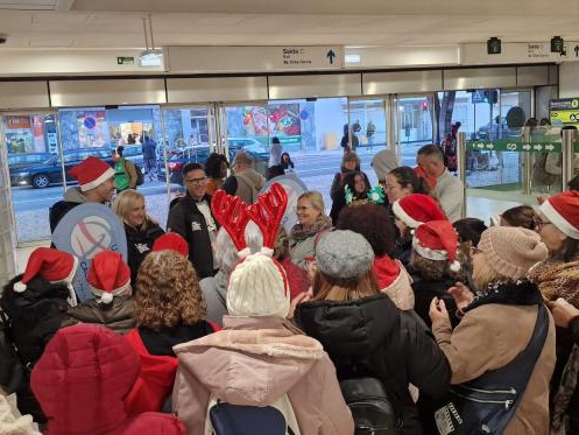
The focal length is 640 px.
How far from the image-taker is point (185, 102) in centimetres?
1029

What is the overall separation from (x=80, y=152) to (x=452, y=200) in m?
7.72

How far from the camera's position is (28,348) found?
268 cm

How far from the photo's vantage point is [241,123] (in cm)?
1115

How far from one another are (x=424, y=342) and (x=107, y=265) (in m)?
1.26

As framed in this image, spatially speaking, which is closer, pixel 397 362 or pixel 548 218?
pixel 397 362

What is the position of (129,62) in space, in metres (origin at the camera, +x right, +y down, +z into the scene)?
(-2.14, -2.07, 8.62)

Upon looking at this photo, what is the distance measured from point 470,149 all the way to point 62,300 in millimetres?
6131

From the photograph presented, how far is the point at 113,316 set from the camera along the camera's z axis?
2.51 meters

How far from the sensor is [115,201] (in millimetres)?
4028

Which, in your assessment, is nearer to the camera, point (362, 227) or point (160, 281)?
point (160, 281)

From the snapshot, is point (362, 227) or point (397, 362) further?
point (362, 227)

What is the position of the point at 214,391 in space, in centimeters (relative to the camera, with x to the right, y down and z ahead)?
(-21, 49, 182)

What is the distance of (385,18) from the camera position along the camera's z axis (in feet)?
19.5

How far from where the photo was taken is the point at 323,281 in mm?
2134

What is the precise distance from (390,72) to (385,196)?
6.53 meters

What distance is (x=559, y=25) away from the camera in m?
6.90

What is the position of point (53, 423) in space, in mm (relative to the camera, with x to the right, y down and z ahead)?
(-664, 579, 1809)

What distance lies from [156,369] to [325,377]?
0.56 m

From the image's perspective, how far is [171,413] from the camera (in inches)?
80.3

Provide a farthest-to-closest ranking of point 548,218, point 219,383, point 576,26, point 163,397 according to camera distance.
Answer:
point 576,26
point 548,218
point 163,397
point 219,383

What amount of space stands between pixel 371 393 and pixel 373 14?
433 cm

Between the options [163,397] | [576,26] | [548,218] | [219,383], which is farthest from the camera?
[576,26]
